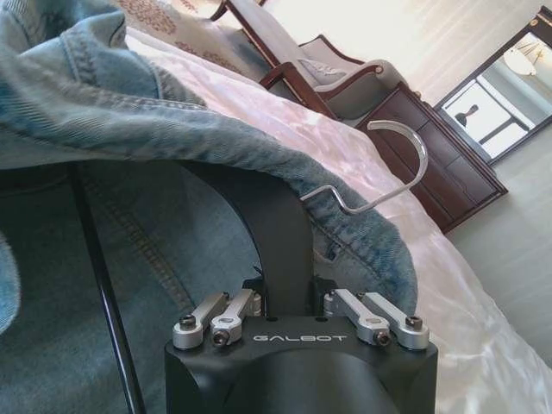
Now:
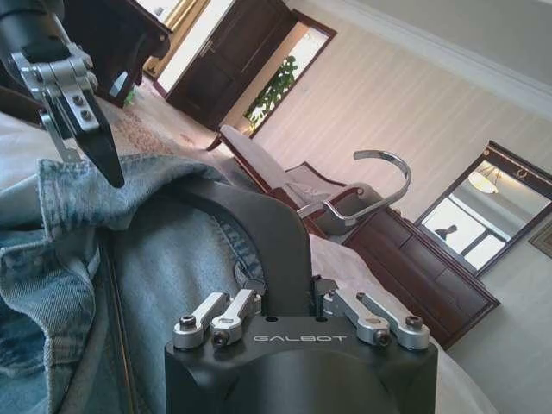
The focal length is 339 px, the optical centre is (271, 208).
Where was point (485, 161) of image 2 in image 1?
[529, 34]
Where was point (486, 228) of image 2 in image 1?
[510, 116]
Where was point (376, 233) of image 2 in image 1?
[391, 117]
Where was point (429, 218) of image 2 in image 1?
[451, 103]
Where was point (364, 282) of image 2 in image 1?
[371, 166]
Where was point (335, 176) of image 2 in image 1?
[353, 52]
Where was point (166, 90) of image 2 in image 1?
out of view
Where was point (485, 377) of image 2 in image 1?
[477, 258]
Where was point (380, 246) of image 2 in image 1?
[394, 131]
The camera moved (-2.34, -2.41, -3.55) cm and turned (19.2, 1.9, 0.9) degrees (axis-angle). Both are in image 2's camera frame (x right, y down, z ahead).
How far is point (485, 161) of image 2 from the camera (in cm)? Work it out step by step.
Match in image 1: (529, 34)
Lens distortion: small
Without the rotation = (529, 34) rotated by (-19.2, -1.9, -0.9) degrees = (485, 159)
Shift in y = 159 - 161 = -2 px, too small to triangulate
Estimated depth ≈ 299.2 cm
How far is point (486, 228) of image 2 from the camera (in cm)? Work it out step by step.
Match in image 1: (510, 116)
Lens distortion: small
Without the rotation = (510, 116) rotated by (-19.2, -1.9, -0.9) degrees = (485, 229)
Shift in x = 485 - 486 = -1 px, too small to triangulate
Estimated depth ≈ 289.8 cm
